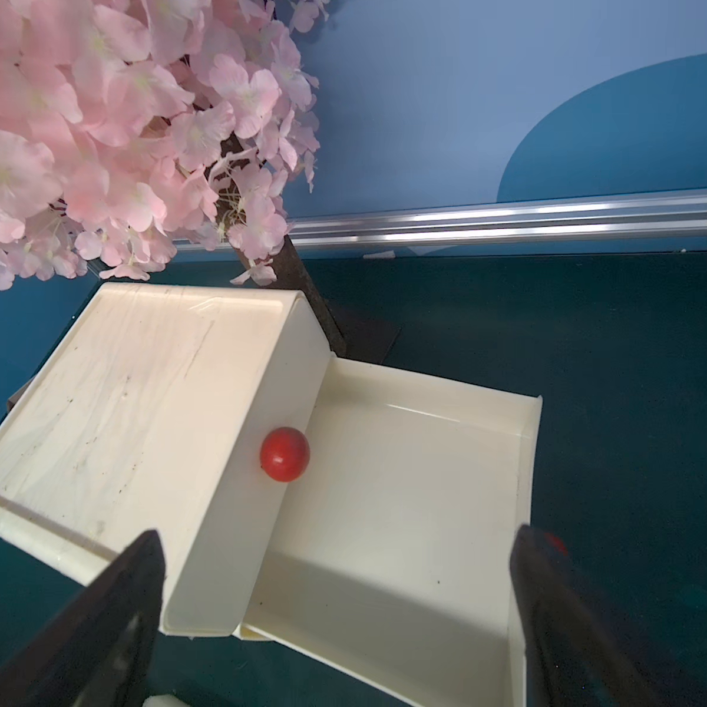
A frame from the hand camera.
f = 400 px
**Left or right of the gripper: the open drawer at pixel [529, 440]?**
right

